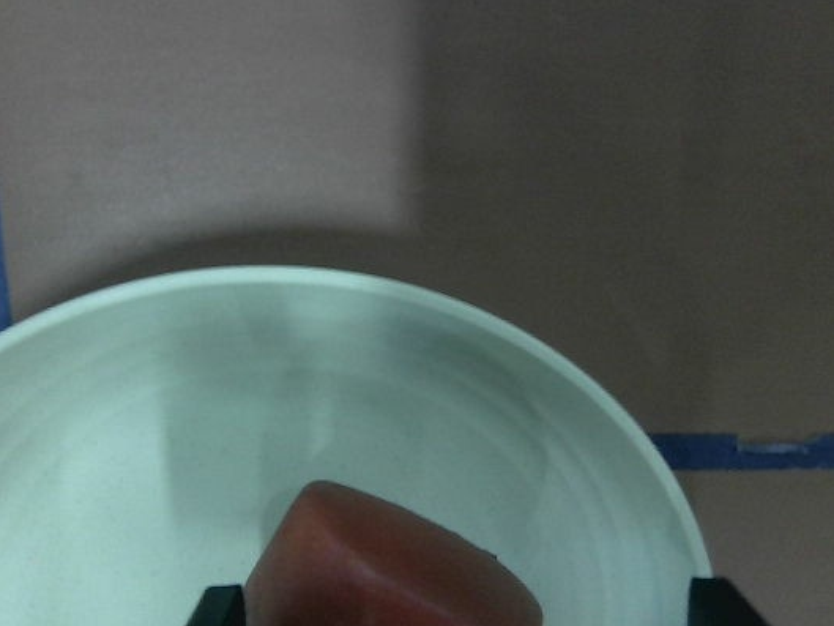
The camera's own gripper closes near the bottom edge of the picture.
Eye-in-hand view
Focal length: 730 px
depth to the bun @ (393, 612)	139 millimeters
the bun @ (393, 612) L/R of the jaws	Left
